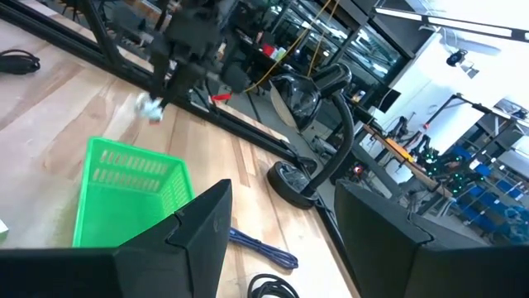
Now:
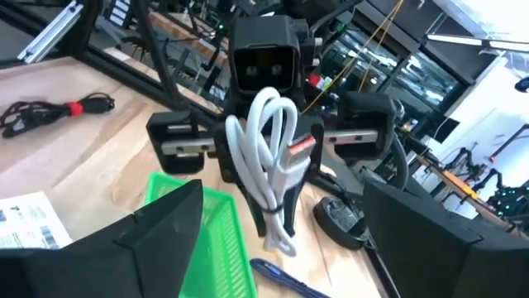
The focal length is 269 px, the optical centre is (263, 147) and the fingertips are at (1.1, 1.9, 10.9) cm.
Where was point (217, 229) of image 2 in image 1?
[168, 193]
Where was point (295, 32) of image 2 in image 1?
out of view
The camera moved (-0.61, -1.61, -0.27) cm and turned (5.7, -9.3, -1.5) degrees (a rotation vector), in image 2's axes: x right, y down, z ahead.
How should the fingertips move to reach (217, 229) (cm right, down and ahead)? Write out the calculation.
In image 1: (168, 193)
Lens distortion: small
With the camera's turn undone = (168, 193) rotated by (-5.7, 9.3, 1.5) degrees = (212, 217)
Parallax in y = 217 − 229 = -12 px
Pixels from centre = 217 − 147 = 70 px
Depth = (focal length × move down − pixels from centre × move ahead) / parallax = (269 × (-1.61) − 70 × (-0.27)) / (-12) = (-433.09 − (-18.9)) / (-12) = -414.19 / (-12) = 34.5 cm
Right of the camera = (x − centre x) × depth / focal length = (217 − 263) × 34.5 / 269 = -5.9 cm
Down from the camera = (y − centre y) × depth / focal length = (229 − 147) × 34.5 / 269 = 10.5 cm
Offset = (right, down, depth) − fingertips = (-5.9, 10.5, 34.5) − (1.1, 1.9, 10.9) = (-7.0, 8.6, 23.6) cm
Between the fingers? no
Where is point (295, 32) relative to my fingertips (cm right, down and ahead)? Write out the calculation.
In image 1: out of view, so can't triangulate
Depth ≈ 19.0 cm
Right of the camera = (x − centre x) × depth / focal length = (295 − 263) × 19.0 / 269 = 2.3 cm
Down from the camera = (y − centre y) × depth / focal length = (32 − 147) × 19.0 / 269 = -8.1 cm
Offset = (right, down, depth) − fingertips = (2.3, -8.1, 19.0) − (1.1, 1.9, 10.9) = (1.2, -10.0, 8.1) cm
Between the fingers? no
